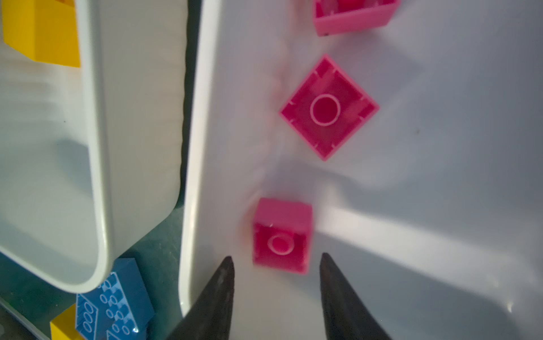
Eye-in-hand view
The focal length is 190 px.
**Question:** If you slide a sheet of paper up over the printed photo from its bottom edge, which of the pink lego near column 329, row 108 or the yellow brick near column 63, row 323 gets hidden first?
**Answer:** the yellow brick

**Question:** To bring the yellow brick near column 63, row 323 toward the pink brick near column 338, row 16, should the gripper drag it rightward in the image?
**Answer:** yes

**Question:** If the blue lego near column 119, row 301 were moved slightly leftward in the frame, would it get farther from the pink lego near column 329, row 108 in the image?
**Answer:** yes

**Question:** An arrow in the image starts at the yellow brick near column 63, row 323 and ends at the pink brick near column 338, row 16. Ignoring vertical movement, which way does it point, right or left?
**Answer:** right

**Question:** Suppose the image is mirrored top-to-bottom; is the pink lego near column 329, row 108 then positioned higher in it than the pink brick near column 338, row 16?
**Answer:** yes

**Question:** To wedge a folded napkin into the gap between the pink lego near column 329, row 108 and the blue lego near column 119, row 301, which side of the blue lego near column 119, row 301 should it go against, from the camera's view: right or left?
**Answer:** right

